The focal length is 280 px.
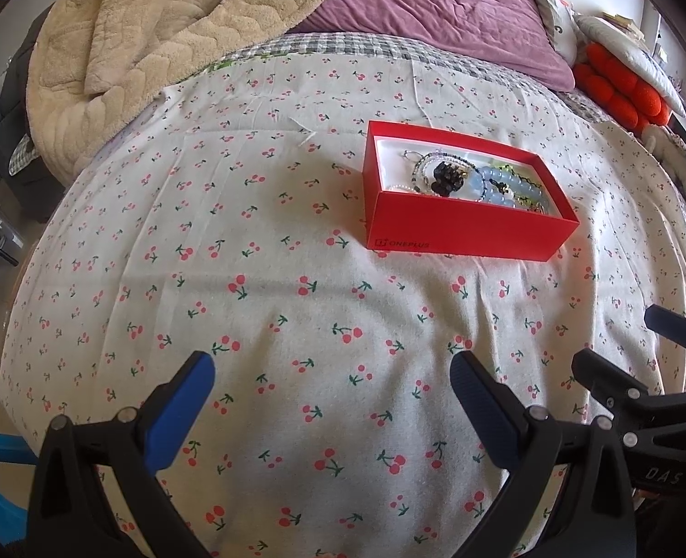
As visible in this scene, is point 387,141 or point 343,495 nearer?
point 343,495

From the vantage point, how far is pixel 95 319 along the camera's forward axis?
0.170 m

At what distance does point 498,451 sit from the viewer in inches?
2.53

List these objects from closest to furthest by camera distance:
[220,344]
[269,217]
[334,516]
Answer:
[334,516]
[220,344]
[269,217]

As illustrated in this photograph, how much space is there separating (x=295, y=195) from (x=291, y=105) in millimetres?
151

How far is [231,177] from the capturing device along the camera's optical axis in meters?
0.237

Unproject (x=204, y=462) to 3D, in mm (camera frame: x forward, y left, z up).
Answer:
(125, 80, -108)

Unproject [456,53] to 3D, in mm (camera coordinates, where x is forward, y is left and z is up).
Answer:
(456, -272, 517)

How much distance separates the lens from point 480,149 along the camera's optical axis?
0.219 metres

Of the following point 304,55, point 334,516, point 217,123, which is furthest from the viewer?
point 304,55

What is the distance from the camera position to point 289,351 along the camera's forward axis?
0.165m

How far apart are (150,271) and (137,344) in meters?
0.062

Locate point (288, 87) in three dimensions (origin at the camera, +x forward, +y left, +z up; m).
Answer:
(0.325, 0.073, 0.270)

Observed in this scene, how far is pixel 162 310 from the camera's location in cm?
17.2

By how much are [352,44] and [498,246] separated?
0.415 m

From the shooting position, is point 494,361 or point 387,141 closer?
point 494,361

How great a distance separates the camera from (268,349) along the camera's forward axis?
16.5cm

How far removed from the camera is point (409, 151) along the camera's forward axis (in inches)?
8.41

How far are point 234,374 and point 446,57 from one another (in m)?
0.599

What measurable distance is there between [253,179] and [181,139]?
0.489 feet

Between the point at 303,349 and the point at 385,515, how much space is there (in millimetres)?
115

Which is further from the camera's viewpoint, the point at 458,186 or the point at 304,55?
the point at 304,55

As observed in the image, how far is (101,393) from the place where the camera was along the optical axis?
5.47 inches
